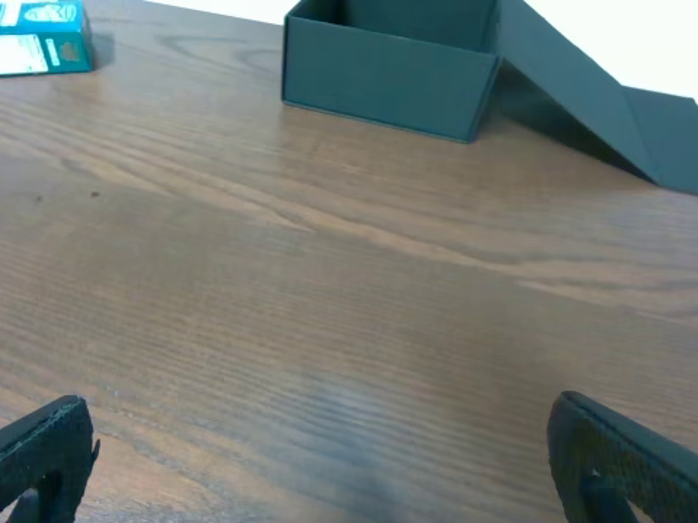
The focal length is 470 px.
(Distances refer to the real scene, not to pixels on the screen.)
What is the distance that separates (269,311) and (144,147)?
0.642 feet

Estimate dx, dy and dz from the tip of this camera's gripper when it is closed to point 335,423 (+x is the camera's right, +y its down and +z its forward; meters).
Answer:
(0.000, 0.047, 0.141)

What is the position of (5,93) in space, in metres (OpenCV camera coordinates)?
(-0.311, -0.152, 0.400)

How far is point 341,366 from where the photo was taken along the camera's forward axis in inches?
10.18

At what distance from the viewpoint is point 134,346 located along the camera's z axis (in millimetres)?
249

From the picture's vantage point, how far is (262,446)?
223mm

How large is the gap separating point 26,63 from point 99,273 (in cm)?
28.4

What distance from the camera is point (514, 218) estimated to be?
0.37m

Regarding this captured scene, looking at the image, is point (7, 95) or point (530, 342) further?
point (7, 95)

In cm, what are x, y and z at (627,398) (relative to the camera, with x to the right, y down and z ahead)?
(15.2, 7.5, 27.0)

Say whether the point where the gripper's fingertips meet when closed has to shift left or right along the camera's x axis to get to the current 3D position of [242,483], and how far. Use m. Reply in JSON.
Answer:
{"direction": "left", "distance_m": 0.041}

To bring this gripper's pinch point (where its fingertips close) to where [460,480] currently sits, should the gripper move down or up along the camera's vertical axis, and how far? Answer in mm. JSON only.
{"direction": "down", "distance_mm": 68}

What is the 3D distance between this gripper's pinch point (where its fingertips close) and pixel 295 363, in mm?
164

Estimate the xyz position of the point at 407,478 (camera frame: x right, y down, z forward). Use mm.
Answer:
(27, 101, 223)

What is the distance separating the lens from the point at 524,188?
0.40 m

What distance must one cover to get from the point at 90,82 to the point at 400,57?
0.959ft

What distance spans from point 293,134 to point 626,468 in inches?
14.79

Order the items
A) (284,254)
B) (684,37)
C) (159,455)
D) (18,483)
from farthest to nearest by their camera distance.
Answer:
1. (684,37)
2. (284,254)
3. (159,455)
4. (18,483)

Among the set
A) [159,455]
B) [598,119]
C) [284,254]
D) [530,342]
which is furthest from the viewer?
[598,119]

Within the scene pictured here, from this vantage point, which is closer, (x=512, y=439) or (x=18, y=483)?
(x=18, y=483)

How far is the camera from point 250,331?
0.27m

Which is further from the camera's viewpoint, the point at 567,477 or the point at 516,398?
the point at 516,398

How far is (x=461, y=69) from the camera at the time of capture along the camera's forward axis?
1.274 feet

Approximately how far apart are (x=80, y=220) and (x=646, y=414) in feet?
1.19

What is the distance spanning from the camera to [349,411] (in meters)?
0.24

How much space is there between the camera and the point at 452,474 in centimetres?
22.7

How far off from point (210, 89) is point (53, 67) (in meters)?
0.15
